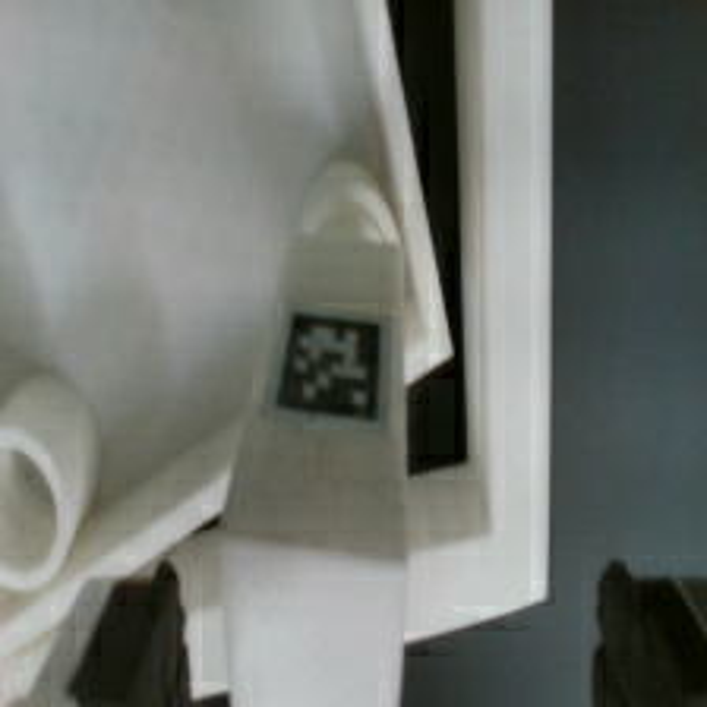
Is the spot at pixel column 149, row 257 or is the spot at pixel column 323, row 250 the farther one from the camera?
The spot at pixel column 149, row 257 is the more distant one.

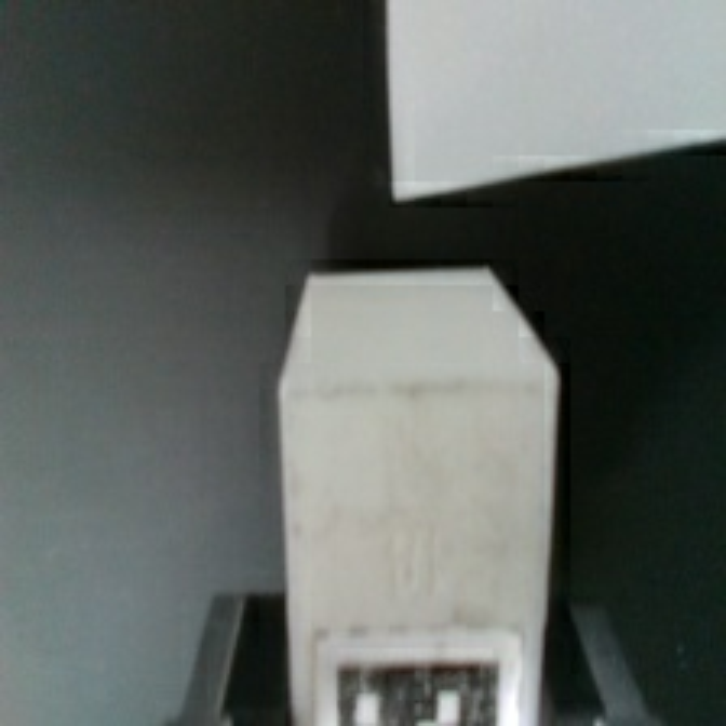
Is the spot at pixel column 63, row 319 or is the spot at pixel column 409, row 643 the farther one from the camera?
The spot at pixel column 63, row 319 is the more distant one.

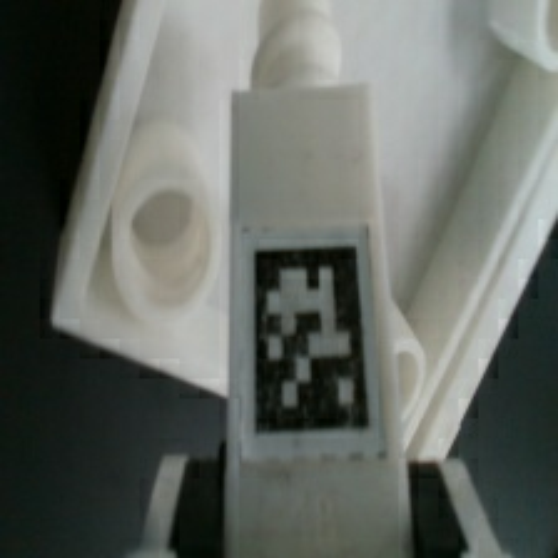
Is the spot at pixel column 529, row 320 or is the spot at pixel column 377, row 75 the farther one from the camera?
The spot at pixel column 529, row 320 is the more distant one.

